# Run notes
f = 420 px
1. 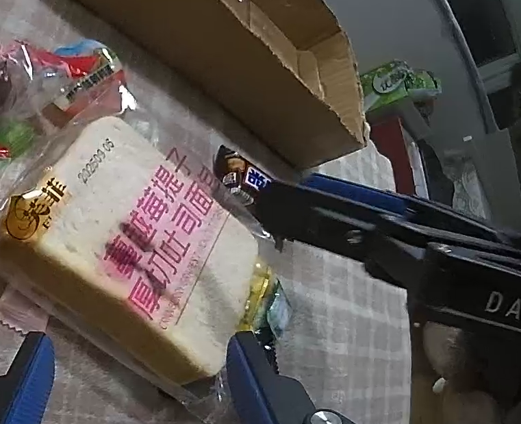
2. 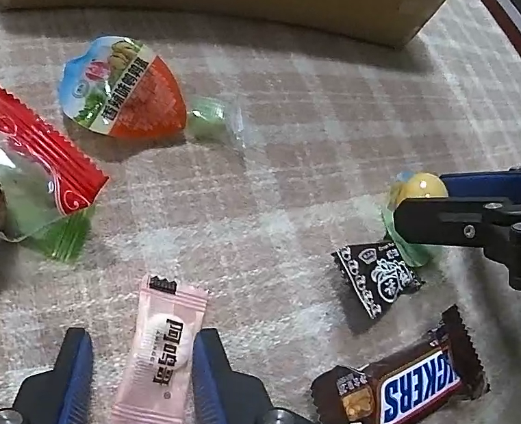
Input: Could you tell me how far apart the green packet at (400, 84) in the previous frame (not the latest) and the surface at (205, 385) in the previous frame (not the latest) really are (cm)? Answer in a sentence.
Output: The segment joining the green packet at (400, 84) in the previous frame (not the latest) and the surface at (205, 385) in the previous frame (not the latest) has a length of 95.4 cm.
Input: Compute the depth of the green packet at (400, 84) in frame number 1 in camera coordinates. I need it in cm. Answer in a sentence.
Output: The distance between the lens and the green packet at (400, 84) in frame number 1 is 95.9 cm.
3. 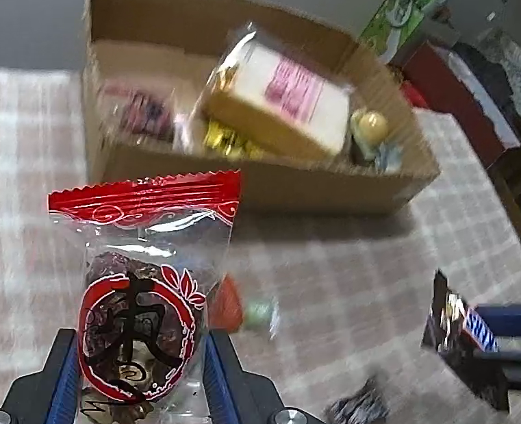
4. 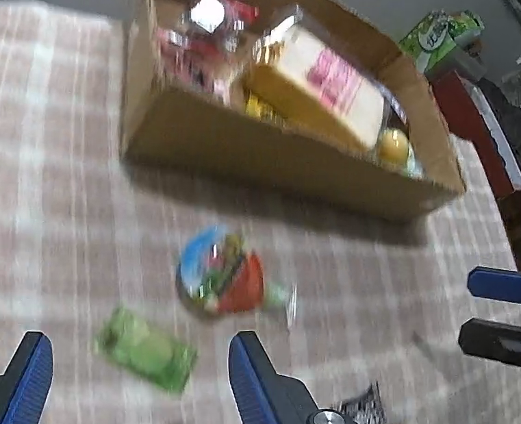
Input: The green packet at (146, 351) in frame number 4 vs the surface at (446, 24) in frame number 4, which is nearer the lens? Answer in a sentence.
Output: Between the green packet at (146, 351) in frame number 4 and the surface at (446, 24) in frame number 4, the one more in the foreground is the green packet at (146, 351) in frame number 4.
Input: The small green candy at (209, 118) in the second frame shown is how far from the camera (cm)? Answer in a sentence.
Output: The distance from the camera to the small green candy at (209, 118) in the second frame shown comes out to 15.8 cm.
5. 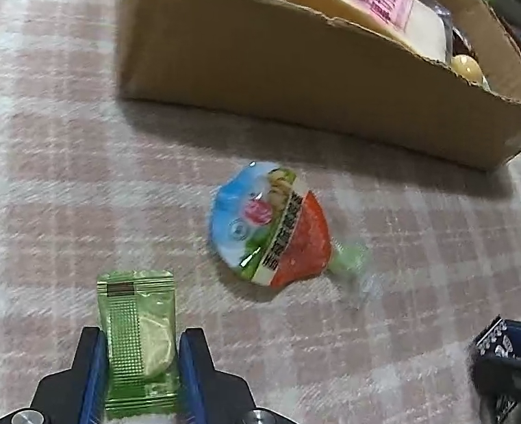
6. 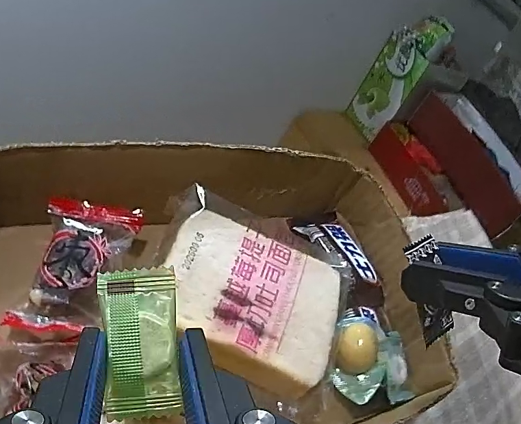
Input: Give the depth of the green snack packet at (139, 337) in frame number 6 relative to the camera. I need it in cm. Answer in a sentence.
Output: In camera coordinates, the green snack packet at (139, 337) in frame number 6 has a depth of 11.8 cm.
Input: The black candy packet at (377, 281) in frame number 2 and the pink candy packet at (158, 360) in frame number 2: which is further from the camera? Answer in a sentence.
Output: Seen from the camera, of the black candy packet at (377, 281) in frame number 2 and the pink candy packet at (158, 360) in frame number 2 the further one is the black candy packet.
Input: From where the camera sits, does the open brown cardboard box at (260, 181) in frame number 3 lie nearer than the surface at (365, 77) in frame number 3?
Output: Yes.
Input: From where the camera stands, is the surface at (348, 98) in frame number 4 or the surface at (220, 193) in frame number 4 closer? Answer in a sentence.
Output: Looking at the surface at (348, 98) in frame number 4 and the surface at (220, 193) in frame number 4, the camera sits closer to the surface at (220, 193) in frame number 4.
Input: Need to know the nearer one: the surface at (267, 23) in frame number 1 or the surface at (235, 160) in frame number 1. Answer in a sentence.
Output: Of the surface at (235, 160) in frame number 1 and the surface at (267, 23) in frame number 1, the one nearer the lens is the surface at (235, 160) in frame number 1.
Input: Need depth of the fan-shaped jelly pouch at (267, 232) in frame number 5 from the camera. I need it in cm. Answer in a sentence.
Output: The camera sees the fan-shaped jelly pouch at (267, 232) in frame number 5 at a depth of 14.0 cm.
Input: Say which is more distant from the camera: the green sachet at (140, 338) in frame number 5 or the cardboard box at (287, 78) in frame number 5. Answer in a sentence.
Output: Ranking the green sachet at (140, 338) in frame number 5 and the cardboard box at (287, 78) in frame number 5 by depth, the farther comes out as the cardboard box.
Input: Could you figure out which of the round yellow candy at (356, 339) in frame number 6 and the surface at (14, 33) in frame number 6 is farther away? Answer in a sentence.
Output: From the camera's viewpoint, the farther of the round yellow candy at (356, 339) in frame number 6 and the surface at (14, 33) in frame number 6 is the surface at (14, 33) in frame number 6.
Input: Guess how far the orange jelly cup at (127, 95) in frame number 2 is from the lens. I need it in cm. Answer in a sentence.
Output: The estimated depth of the orange jelly cup at (127, 95) in frame number 2 from the camera is 13.9 cm.
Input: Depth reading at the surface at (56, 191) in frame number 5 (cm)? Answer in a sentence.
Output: The depth of the surface at (56, 191) in frame number 5 is 13.2 cm.
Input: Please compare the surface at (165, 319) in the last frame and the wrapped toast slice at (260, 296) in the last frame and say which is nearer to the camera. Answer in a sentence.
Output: Comparing the surface at (165, 319) in the last frame and the wrapped toast slice at (260, 296) in the last frame, the smaller distance from the camera belongs to the surface at (165, 319) in the last frame.
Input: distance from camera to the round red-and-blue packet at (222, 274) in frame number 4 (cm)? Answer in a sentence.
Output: Measured from the camera, the round red-and-blue packet at (222, 274) in frame number 4 is 20.2 cm away.
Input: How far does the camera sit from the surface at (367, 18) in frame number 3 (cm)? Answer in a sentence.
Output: The distance from the camera to the surface at (367, 18) in frame number 3 is 95.1 cm.
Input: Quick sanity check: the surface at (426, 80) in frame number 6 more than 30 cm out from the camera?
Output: Yes.
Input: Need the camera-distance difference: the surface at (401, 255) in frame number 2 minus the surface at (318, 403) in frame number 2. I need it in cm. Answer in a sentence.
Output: Relative to the camera, the surface at (401, 255) in frame number 2 is deeper than the surface at (318, 403) in frame number 2 by 4.4 cm.
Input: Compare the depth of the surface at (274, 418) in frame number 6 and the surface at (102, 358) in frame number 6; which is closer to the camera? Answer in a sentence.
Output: Of the surface at (274, 418) in frame number 6 and the surface at (102, 358) in frame number 6, nearest the camera position is the surface at (274, 418) in frame number 6.
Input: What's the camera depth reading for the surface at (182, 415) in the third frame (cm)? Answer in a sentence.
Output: Looking through the camera, the surface at (182, 415) in the third frame is about 10.6 cm away.
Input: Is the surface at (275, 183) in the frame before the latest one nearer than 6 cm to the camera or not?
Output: No.
